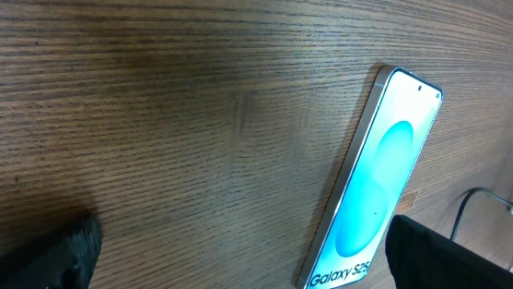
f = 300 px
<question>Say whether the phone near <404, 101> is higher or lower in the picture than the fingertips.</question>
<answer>higher</answer>
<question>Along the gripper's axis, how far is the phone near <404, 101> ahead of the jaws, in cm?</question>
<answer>8.7</answer>
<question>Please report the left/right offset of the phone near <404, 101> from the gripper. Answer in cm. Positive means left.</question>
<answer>-9.1</answer>
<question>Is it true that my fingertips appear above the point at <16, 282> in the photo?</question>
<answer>yes</answer>
